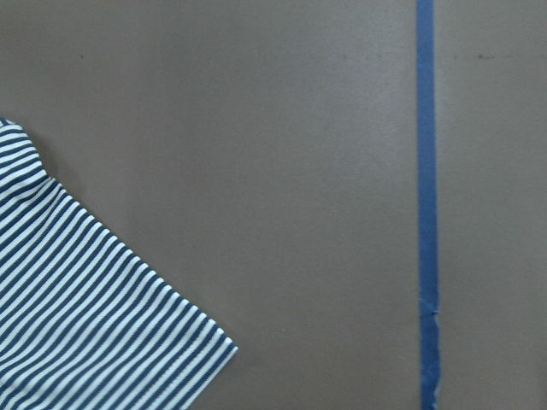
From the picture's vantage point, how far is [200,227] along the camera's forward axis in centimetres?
22.7

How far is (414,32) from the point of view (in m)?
0.240

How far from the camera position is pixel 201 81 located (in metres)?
0.245

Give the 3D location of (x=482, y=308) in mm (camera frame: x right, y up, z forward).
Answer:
(108, -55, 205)

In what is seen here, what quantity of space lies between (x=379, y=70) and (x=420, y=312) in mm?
141

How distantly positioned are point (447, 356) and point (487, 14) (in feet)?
0.661

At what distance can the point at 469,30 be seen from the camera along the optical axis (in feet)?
0.780

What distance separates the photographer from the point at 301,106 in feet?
0.776

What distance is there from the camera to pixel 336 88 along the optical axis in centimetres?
23.7

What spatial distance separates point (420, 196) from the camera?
0.219 metres

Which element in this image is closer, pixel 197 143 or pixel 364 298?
pixel 364 298

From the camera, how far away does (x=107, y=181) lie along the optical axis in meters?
0.237

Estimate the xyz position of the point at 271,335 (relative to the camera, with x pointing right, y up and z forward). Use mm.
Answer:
(-2, -70, 211)

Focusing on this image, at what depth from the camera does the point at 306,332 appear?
210mm

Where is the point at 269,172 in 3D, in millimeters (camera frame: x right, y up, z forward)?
(-3, 18, 230)

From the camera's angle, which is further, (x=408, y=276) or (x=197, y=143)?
(x=197, y=143)

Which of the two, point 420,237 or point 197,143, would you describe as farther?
point 197,143

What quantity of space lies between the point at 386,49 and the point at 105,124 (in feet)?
0.585

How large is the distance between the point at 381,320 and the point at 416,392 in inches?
1.50

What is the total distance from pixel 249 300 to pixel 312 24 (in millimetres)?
172

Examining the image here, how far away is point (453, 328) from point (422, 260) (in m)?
0.037
